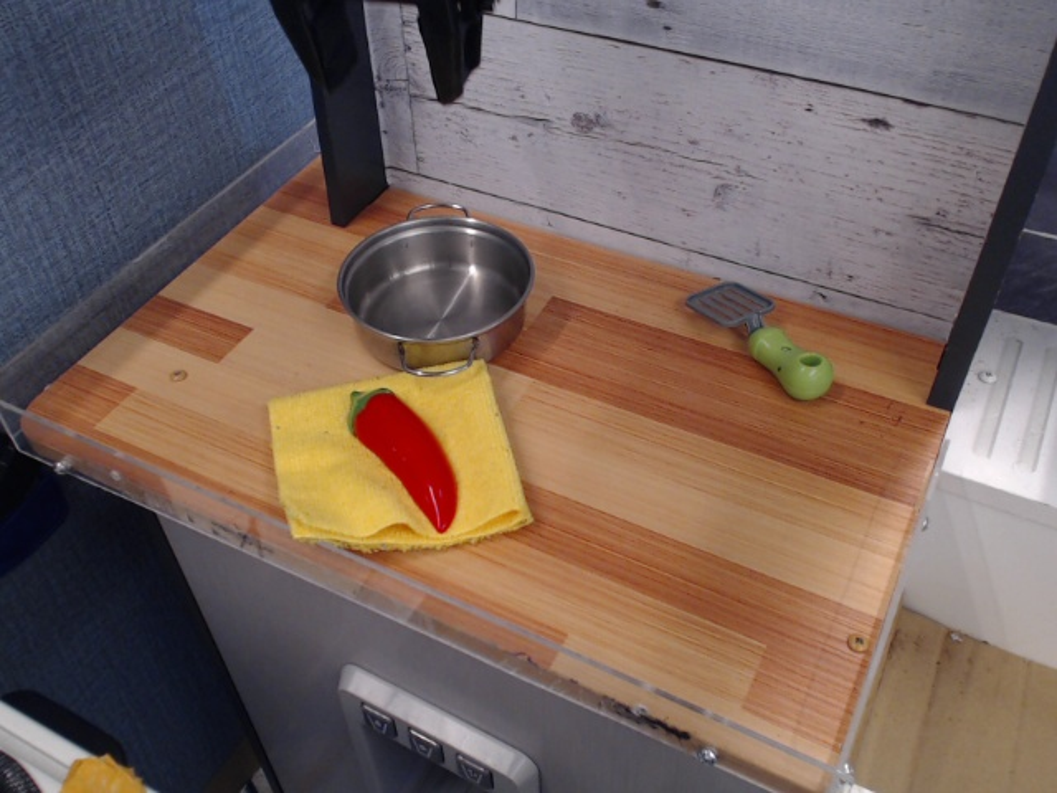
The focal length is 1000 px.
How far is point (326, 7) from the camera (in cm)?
40.5
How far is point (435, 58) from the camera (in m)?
0.386
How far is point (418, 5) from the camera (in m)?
0.369
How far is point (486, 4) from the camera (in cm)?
37.0
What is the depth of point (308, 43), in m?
0.401
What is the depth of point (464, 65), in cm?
40.6
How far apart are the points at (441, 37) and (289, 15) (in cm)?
6.5
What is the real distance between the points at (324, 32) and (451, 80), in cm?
6.0
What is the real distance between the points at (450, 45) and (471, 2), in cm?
1.7
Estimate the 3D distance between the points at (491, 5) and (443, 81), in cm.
3.6
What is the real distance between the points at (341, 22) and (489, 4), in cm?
7.9
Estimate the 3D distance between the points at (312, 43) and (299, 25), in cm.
0.9
